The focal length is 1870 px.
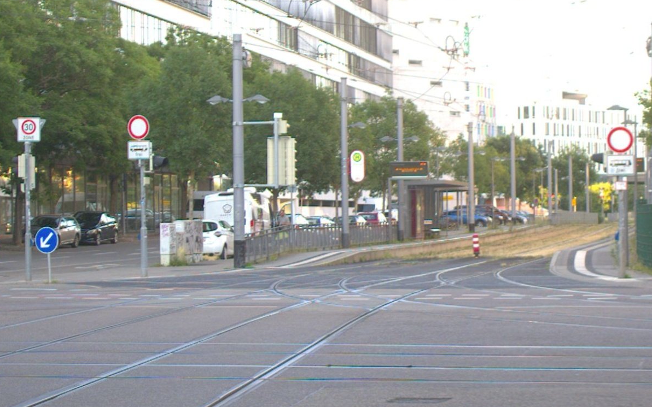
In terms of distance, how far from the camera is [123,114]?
77194 mm

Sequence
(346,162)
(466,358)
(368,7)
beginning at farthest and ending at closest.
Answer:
(346,162) > (368,7) > (466,358)

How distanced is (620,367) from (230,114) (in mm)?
44400

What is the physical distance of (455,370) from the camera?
768 inches

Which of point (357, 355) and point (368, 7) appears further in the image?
point (368, 7)

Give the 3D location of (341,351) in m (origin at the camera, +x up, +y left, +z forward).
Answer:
(-1.75, -0.19, 22.25)

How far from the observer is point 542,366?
19.9m

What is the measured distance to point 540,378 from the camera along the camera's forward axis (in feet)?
59.9

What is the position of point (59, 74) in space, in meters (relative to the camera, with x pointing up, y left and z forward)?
(5.26, 10.85, 76.13)

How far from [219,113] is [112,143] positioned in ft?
49.0

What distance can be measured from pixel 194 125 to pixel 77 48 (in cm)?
1235

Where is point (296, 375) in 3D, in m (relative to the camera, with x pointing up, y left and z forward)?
(-1.70, 0.30, 18.66)

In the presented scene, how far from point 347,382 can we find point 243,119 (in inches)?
1827

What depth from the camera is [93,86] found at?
77561 mm

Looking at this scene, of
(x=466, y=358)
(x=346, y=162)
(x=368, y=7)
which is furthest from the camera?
(x=346, y=162)

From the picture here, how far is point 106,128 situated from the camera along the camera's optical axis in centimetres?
7740

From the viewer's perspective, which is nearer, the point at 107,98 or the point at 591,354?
the point at 591,354

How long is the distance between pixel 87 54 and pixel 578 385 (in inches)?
2315

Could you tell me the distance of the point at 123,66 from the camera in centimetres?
7657

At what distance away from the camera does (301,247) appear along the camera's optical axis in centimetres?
6074

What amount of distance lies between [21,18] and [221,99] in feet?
26.6

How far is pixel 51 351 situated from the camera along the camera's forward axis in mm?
22217

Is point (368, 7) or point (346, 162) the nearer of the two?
point (368, 7)
